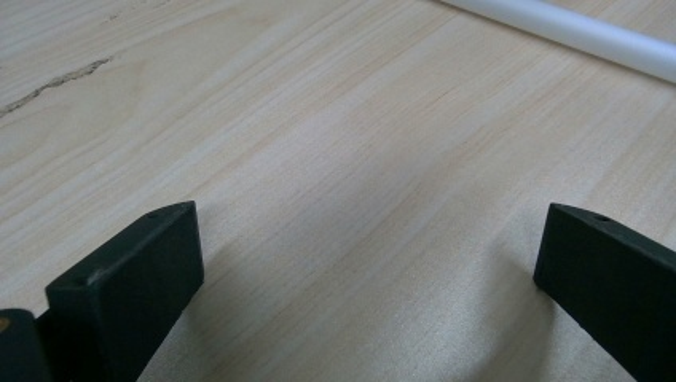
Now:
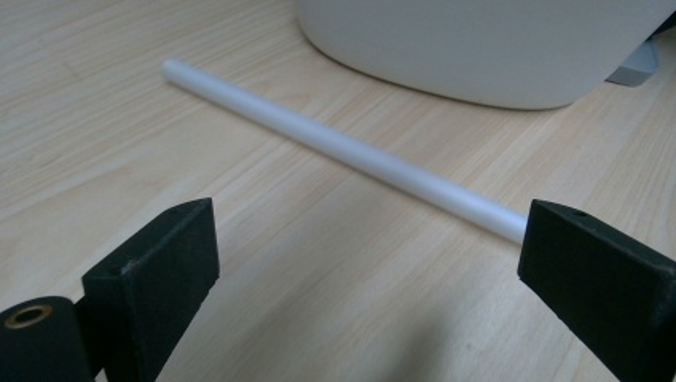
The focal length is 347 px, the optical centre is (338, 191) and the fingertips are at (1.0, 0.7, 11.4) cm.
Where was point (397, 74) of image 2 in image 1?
out of view
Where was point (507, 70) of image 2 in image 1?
out of view
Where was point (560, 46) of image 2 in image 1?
out of view
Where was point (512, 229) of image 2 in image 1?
[642, 58]
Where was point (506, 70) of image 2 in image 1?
out of view
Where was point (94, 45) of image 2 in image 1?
out of view
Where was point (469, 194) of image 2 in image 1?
[596, 23]
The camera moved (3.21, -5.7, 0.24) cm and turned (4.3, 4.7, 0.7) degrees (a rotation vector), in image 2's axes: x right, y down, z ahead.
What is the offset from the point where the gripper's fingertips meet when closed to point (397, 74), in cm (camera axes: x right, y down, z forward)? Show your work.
Match in image 1: out of view, so can't triangulate
Depth ≈ 17.7 cm
Right of the camera = (x − centre x) × depth ÷ focal length = (397 − 338) × 17.7 ÷ 347 = 3.0 cm
Down from the camera = (y − centre y) × depth ÷ focal length = (74 − 191) × 17.7 ÷ 347 = -6.0 cm
From the fingertips = (right, down, depth) − fingertips = (3.0, -6.0, 17.7) − (1.0, 0.7, 11.4) = (2.0, -6.7, 6.3) cm
Between the fingers? no
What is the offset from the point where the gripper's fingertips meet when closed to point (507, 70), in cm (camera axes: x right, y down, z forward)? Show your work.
Match in image 1: out of view, so can't triangulate
Depth ≈ 16.1 cm
Right of the camera = (x − centre x) × depth ÷ focal length = (507 − 338) × 16.1 ÷ 347 = 7.8 cm
Down from the camera = (y − centre y) × depth ÷ focal length = (70 − 191) × 16.1 ÷ 347 = -5.6 cm
From the fingertips = (right, down, depth) − fingertips = (7.8, -5.6, 16.1) − (1.0, 0.7, 11.4) = (6.8, -6.3, 4.7) cm
Between the fingers? no
